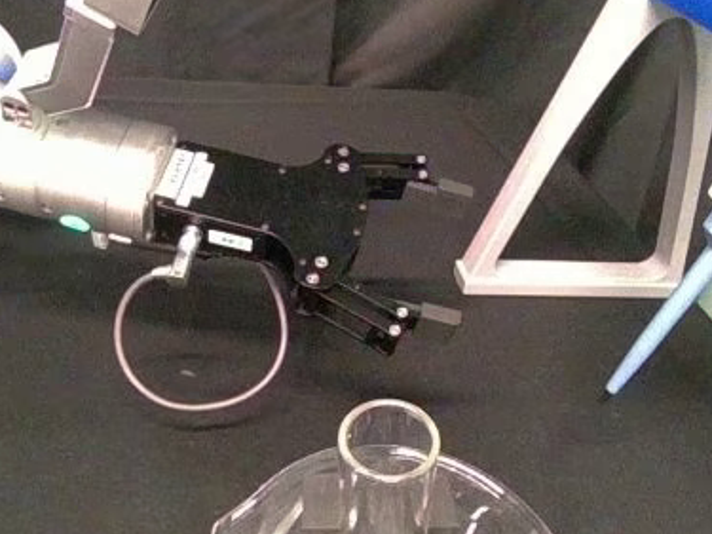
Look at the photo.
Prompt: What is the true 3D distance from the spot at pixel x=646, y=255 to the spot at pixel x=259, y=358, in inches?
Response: 12.9 in

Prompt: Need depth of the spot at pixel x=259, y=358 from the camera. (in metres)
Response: 0.426 m

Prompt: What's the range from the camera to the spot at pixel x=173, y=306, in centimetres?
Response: 45.1 cm

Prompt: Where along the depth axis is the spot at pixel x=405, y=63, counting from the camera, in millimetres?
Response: 774 mm

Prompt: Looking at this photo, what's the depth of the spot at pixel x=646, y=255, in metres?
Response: 0.586 m

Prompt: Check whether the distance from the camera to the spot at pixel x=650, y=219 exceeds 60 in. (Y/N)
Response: N

